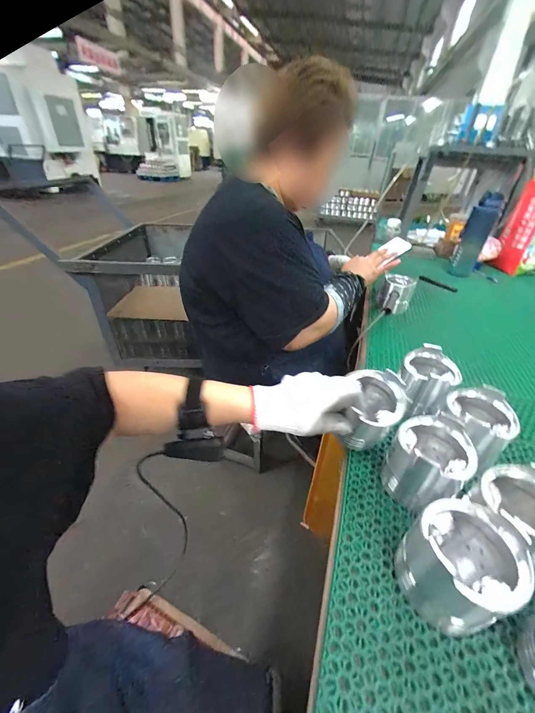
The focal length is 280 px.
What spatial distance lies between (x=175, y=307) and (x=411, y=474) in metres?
1.100

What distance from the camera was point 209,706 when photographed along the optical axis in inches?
13.61

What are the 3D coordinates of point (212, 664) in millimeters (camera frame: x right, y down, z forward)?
(-79, 440, 402)

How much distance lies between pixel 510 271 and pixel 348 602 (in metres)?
1.323

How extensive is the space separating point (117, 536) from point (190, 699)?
0.712m

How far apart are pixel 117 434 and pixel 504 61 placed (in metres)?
1.613

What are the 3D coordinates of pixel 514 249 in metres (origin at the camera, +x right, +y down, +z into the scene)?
(0.923, -0.400, 1.051)

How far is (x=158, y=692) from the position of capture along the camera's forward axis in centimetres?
32.9

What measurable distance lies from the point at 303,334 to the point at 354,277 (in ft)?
0.802

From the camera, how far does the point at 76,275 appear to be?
1.038m

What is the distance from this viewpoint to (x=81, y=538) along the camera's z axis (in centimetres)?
88.9

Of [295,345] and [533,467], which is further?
[295,345]

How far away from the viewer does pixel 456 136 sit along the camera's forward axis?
110.6 cm

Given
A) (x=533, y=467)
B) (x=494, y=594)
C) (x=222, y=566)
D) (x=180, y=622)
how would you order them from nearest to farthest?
1. (x=494, y=594)
2. (x=533, y=467)
3. (x=180, y=622)
4. (x=222, y=566)

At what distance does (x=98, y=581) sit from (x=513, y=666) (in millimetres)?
1019

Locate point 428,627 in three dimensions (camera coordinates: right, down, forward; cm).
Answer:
(15.1, 25.5, 26.5)

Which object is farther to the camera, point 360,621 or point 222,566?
point 222,566

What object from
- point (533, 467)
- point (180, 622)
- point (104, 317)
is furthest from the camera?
point (104, 317)

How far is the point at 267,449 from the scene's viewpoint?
117.8cm

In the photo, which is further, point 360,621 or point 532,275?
point 532,275

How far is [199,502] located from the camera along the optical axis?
981 millimetres

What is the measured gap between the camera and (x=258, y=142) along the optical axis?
25.22 inches

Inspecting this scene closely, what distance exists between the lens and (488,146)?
101.0 centimetres
